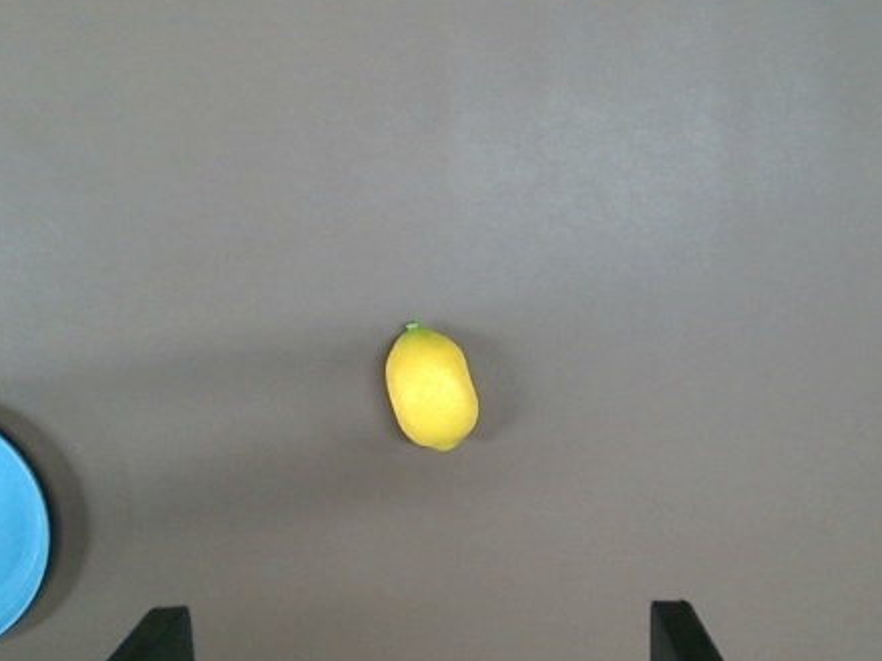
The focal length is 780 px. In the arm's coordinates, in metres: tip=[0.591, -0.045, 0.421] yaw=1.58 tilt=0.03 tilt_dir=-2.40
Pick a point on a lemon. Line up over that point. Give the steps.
Lemon: pixel (426, 372)
Where the gripper would land: (465, 364)
Offset right in the image: about -0.026 m
Offset up in the image: about -0.003 m
Image right, in the arm's axes = (cos(yaw), sin(yaw)) = (cos(1.58), sin(1.58)) = (-0.009, 1.000)
Image up, in the arm's axes = (-sin(yaw), cos(yaw)) = (-1.000, -0.009)
Move = offset right * image right + offset up * image up = -0.026 * (-0.009, 1.000) + (-0.003) * (-1.000, -0.009) = (0.003, -0.026) m
Target = tip + move = (0.591, -0.045) + (0.003, -0.026) = (0.594, -0.071) m
Distance to move = sqrt(0.003^2 + (-0.026)^2) = 0.026 m
Lined up before moving (within 0.02 m)? 0.026 >= 0.02, so no
